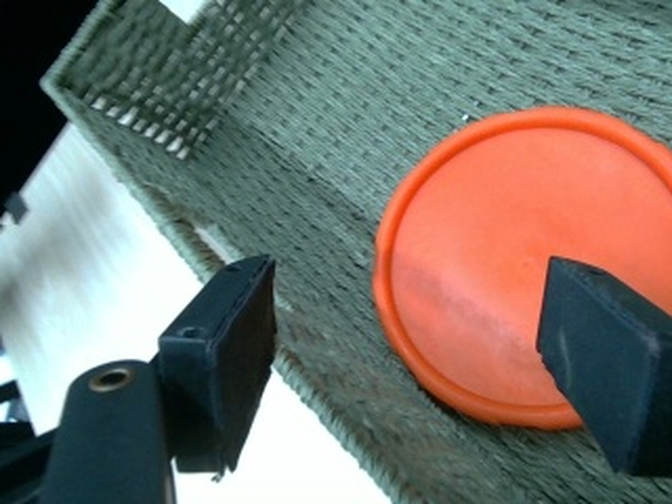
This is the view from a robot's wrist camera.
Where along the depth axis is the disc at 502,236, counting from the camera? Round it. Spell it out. Nine inches.
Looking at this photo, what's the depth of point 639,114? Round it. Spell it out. Eight inches.
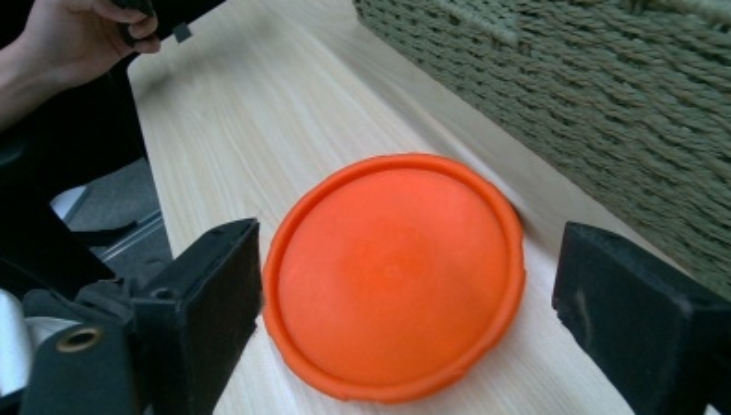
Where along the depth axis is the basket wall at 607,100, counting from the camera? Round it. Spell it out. Seven inches.
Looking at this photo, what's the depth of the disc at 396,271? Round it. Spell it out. Nine inches.
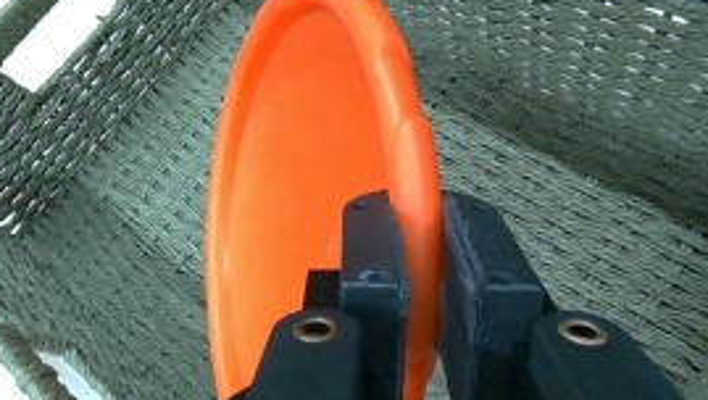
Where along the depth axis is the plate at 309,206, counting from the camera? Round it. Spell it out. Eight inches.
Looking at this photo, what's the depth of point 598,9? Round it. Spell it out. Nine inches.
